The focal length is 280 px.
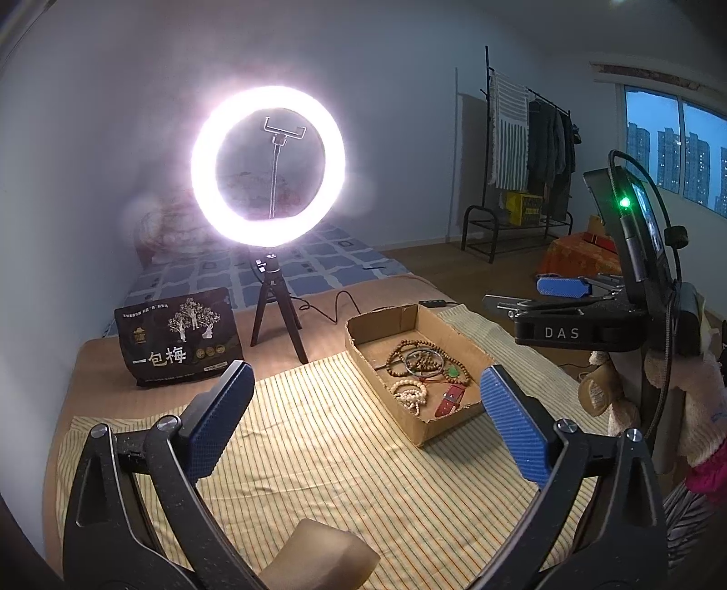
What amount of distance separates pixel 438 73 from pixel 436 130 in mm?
506

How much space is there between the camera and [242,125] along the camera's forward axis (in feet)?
1.07

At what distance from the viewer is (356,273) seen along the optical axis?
2.917 ft

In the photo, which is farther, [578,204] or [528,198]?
[578,204]

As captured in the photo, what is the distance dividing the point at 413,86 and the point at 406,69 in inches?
5.69

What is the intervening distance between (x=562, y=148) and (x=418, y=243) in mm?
1562

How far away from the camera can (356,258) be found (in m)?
1.03

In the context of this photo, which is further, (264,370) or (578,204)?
(578,204)

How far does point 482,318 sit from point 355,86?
1.66m

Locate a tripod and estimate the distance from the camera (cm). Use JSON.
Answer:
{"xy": [276, 287], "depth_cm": 47.1}

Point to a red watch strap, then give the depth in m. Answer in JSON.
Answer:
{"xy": [450, 400], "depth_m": 0.332}

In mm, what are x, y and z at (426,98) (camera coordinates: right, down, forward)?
(468, -1410, 1716)

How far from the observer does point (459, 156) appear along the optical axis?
204.8 centimetres

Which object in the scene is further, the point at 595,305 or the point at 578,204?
the point at 578,204

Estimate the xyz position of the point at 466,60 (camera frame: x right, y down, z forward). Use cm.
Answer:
(87.3, -193.3, 168.9)

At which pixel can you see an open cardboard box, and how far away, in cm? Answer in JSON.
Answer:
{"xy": [473, 347], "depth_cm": 43.5}

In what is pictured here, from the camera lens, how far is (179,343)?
398mm

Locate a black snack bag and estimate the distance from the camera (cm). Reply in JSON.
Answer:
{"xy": [180, 336], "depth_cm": 40.0}

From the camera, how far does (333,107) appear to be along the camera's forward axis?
4.870 feet

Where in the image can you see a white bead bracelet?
[409, 393]

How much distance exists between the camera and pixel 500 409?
9.0cm

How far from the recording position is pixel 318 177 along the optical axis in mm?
448
